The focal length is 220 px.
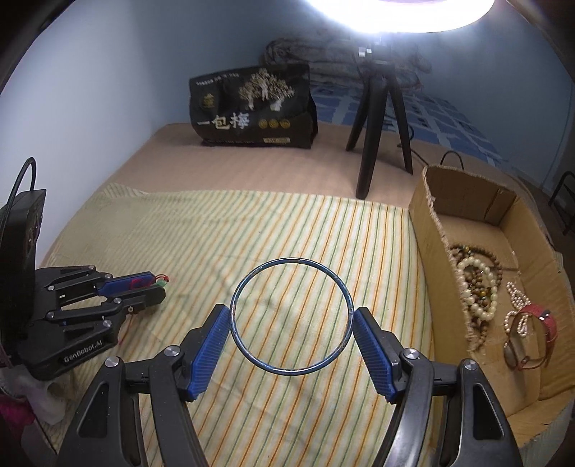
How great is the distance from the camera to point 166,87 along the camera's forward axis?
43.5 cm

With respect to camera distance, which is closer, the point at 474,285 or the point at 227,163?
the point at 474,285

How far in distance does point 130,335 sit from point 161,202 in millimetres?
196

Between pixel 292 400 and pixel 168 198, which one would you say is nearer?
pixel 292 400

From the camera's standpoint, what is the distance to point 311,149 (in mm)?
350

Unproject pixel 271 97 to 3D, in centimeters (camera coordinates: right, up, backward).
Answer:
(-2.9, 24.7, -29.8)

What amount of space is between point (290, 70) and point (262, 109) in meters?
0.083

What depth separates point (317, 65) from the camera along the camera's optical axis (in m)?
0.728

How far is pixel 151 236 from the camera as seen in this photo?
24.1cm

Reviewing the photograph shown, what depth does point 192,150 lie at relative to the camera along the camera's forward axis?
38.8 centimetres

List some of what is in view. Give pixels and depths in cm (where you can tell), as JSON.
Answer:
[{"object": "cardboard box", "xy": [464, 201], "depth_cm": 20.1}, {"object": "blue bangle", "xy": [291, 316]}]

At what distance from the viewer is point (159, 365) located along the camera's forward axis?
6.2 centimetres

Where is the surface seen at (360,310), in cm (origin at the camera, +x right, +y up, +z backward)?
(3.7, -3.2, -10.8)

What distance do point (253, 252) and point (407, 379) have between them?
6.93 inches

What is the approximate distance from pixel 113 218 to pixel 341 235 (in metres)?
0.343

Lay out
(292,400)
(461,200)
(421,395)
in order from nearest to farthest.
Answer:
(421,395), (292,400), (461,200)

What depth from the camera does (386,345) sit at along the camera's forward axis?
78 millimetres

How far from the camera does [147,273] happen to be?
0.172 metres
